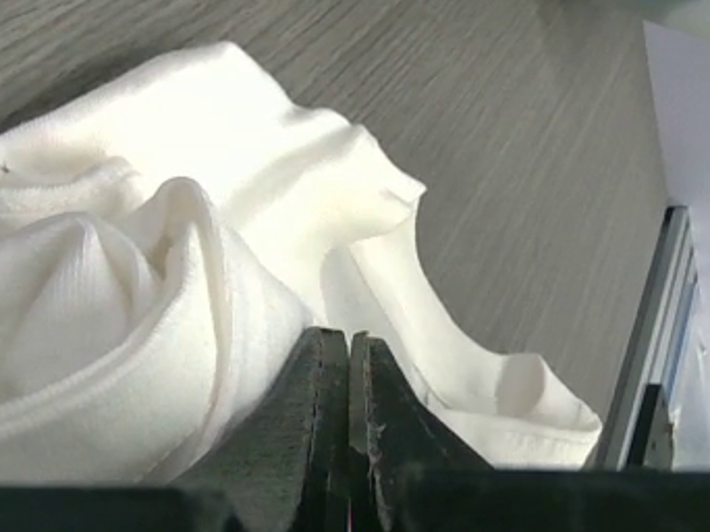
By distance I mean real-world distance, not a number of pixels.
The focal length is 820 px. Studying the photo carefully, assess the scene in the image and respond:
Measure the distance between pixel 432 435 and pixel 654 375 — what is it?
1.726 feet

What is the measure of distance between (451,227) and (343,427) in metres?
0.20

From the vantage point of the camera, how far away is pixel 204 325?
12.2cm

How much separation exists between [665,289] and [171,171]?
0.52 metres

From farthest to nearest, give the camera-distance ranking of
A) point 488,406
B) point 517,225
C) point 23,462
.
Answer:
point 517,225 → point 488,406 → point 23,462

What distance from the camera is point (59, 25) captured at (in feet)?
0.49

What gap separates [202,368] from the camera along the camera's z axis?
0.12 m

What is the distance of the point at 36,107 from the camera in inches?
5.72

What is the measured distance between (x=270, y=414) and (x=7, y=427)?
3.5 cm

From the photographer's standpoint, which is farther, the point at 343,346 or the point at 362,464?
the point at 343,346

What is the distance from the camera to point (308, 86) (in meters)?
0.22

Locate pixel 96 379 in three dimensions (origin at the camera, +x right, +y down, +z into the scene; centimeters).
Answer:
(-3.5, 1.5, 11.0)

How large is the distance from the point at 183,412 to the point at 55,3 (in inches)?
3.23

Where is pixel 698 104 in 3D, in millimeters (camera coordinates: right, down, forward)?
(277, -130, 648)

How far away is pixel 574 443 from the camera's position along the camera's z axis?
11.23 inches

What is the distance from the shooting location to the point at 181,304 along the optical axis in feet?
0.39

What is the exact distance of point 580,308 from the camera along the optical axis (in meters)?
0.43

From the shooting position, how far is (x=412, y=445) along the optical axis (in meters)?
0.09

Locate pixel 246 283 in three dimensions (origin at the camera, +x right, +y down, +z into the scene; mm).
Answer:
(-17, 3, 129)

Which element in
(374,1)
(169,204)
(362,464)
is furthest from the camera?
(374,1)

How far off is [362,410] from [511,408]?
0.18 m

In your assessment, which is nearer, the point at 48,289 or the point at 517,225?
the point at 48,289

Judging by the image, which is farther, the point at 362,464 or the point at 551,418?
the point at 551,418
